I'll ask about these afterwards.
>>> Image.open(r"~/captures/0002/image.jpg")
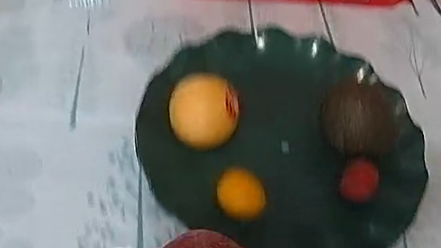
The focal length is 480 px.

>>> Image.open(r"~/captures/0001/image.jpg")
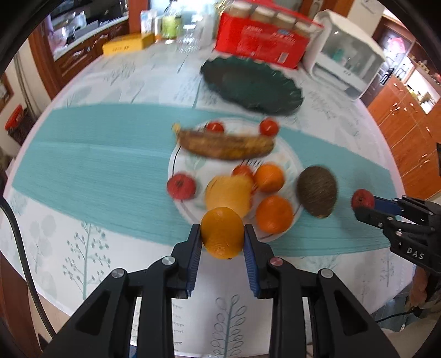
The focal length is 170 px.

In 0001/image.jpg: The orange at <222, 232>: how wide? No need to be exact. about 1 in
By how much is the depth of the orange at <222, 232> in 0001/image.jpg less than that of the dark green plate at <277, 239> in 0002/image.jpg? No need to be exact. 9 in
